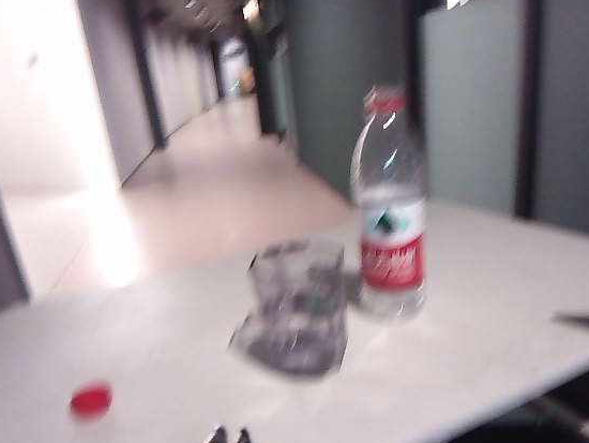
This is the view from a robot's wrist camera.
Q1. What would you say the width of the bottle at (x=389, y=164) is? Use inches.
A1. 2.5 in, roughly.

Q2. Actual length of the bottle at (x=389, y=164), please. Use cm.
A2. Maybe 22.3 cm.

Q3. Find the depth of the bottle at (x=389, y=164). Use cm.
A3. Close to 44.1 cm.

